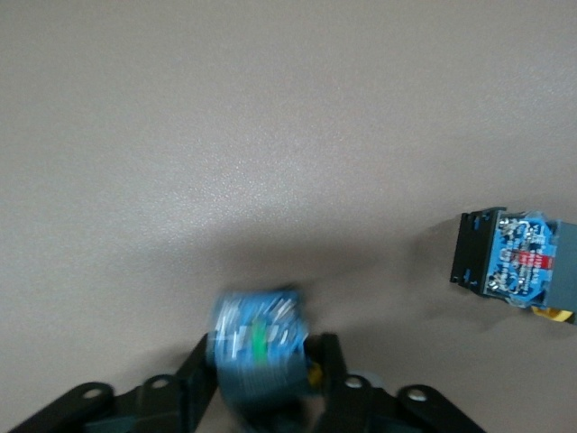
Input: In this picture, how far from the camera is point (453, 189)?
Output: Maybe 15.9cm.
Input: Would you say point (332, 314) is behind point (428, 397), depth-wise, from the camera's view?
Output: yes
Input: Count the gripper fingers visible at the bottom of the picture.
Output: Two fingers.
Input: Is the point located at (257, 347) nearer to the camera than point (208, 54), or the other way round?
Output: the point located at (257, 347)
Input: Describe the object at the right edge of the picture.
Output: It is a small boxy item with a blue, circuit-like face, a red band and dark ends.
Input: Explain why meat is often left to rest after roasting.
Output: Resting lets the juices settle back into the meat so that fewer run out when it is cut.
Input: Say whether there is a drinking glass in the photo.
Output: No, there isn't.
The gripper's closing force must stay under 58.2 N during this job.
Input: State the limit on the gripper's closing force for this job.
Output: The closing force must stay under 58.2 N.
